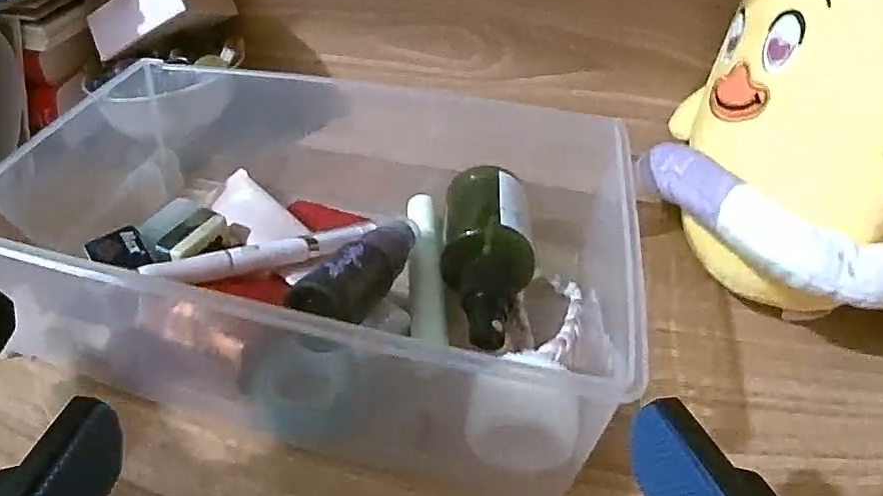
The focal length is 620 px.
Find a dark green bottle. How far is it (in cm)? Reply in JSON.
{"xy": [486, 262], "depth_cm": 25.4}
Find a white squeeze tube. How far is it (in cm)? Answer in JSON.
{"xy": [424, 258], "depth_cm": 27.8}
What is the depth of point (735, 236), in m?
0.214
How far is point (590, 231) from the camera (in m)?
0.300
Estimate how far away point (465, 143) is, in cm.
29.8
